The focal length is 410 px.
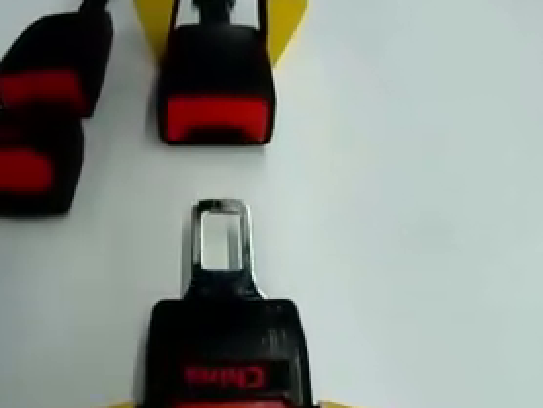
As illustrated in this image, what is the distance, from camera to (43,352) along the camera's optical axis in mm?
129

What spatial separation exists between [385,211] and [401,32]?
0.168 meters

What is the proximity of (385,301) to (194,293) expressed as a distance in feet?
0.257

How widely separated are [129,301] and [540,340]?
0.190m

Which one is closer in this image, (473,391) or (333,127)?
(473,391)

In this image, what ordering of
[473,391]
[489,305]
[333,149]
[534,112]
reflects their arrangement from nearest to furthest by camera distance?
[473,391]
[489,305]
[333,149]
[534,112]

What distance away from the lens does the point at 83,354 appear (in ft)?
0.434

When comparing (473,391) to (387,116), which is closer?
(473,391)

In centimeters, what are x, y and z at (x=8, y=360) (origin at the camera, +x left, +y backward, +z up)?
(9.6, -12.4, -5.9)

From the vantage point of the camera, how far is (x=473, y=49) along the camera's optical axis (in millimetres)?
293

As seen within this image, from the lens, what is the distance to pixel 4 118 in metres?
0.146

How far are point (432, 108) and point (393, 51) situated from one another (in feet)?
0.180

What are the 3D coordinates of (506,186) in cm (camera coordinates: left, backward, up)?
(-13.8, -21.4, 1.0)

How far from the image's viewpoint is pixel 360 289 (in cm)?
16.5

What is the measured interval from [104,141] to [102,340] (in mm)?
96

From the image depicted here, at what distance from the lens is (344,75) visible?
23.9 centimetres

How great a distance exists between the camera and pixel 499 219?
0.199 metres

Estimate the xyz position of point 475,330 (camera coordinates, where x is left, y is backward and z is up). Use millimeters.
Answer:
(-92, -163, -55)

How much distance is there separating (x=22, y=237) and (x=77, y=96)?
69mm

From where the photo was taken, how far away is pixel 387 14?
0.295 m

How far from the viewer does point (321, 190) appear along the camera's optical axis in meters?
0.189

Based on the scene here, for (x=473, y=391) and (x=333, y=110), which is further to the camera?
(x=333, y=110)

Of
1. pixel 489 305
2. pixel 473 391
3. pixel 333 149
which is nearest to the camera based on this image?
pixel 473 391
